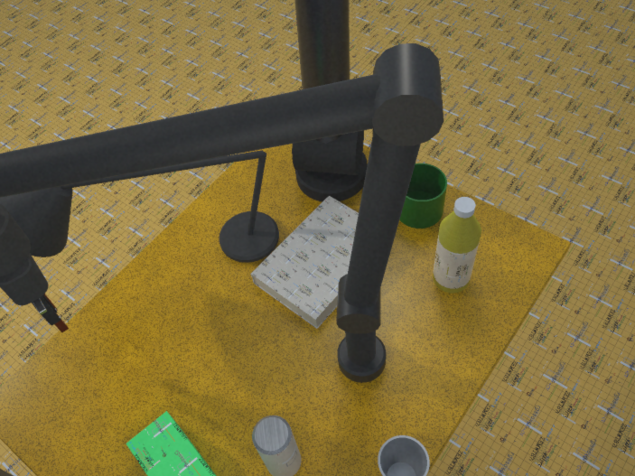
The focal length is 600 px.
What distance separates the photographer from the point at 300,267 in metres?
1.066

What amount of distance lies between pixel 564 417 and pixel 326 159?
3.750ft

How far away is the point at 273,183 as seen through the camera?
122.9 centimetres

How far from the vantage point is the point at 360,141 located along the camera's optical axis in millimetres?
1148

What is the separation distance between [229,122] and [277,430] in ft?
1.444

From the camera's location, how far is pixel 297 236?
3.629 feet

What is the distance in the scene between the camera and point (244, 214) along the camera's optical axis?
116.6cm

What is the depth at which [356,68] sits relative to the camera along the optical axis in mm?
2693

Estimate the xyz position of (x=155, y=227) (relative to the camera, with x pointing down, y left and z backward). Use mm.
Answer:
(-41, 607, -2265)

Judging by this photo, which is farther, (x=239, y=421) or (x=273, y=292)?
(x=273, y=292)

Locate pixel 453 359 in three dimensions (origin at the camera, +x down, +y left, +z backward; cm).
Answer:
(19.6, -22.1, -98.1)

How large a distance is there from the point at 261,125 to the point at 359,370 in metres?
0.520

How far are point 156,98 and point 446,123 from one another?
1267mm

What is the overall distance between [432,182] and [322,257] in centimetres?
26.1

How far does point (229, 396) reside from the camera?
973mm

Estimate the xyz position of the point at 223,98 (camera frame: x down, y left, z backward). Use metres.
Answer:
(-0.608, 0.411, -2.648)

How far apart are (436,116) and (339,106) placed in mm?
83

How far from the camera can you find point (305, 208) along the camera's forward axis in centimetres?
118.6

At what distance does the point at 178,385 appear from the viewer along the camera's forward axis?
3.255 feet
